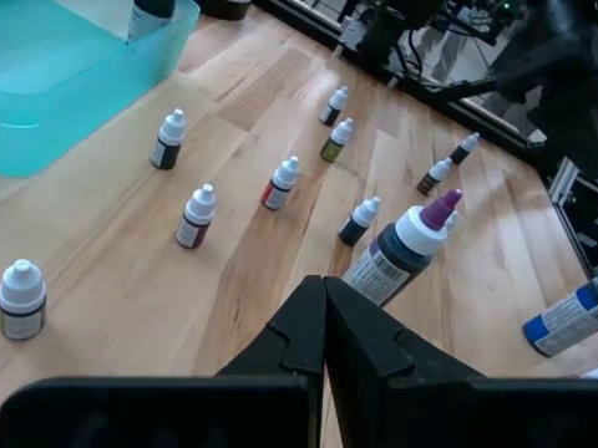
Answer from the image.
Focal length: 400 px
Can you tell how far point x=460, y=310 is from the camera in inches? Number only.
13.7
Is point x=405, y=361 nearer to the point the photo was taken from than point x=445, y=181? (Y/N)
Y
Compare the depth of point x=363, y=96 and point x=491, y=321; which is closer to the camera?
point x=491, y=321
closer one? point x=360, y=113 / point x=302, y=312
point x=302, y=312
